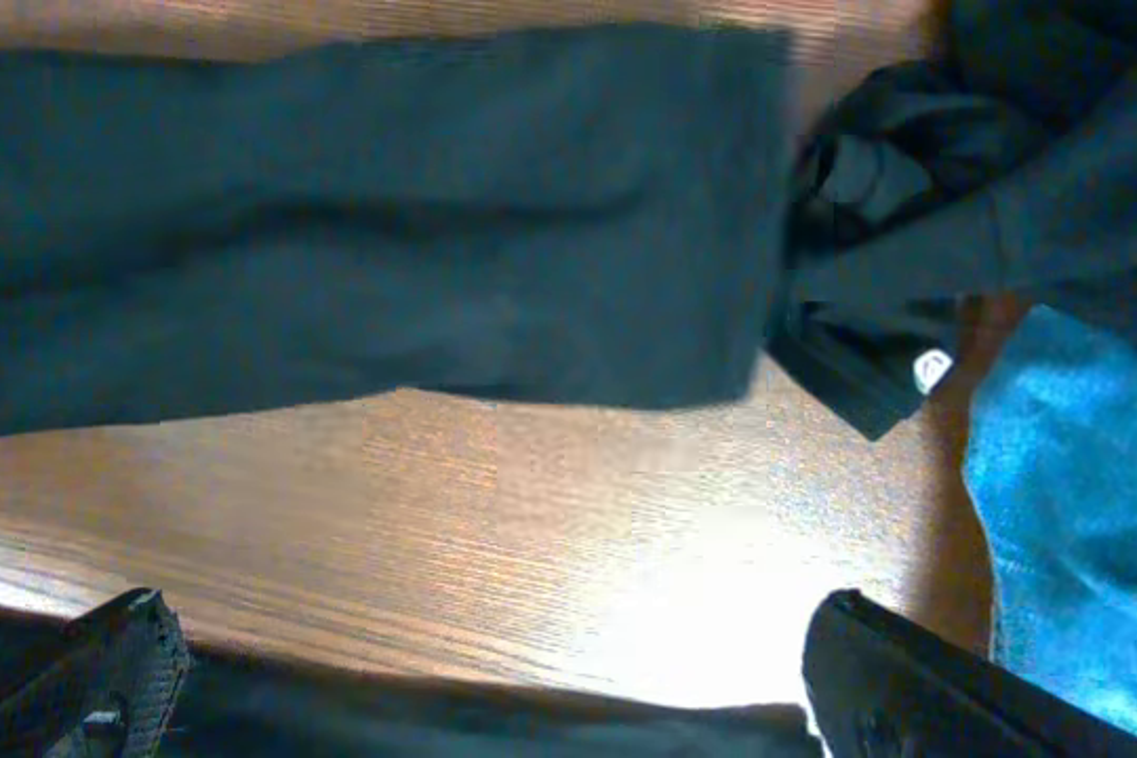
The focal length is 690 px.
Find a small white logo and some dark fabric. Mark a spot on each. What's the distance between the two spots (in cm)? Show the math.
Small white logo: pixel (933, 361), depth ≈ 26.0 cm
Dark fabric: pixel (148, 241), depth ≈ 27.5 cm
Difference in the image plane ≈ 31.2 cm
Depth difference = 27.5 - 26.0 = 1.5 cm
Total distance = sqrt(difference in the image plane^2 + depth difference^2) = sqrt(31.2^2 + 1.5^2) = 31.2 cm
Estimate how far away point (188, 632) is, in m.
0.318
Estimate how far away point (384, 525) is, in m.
0.302
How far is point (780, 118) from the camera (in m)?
0.247
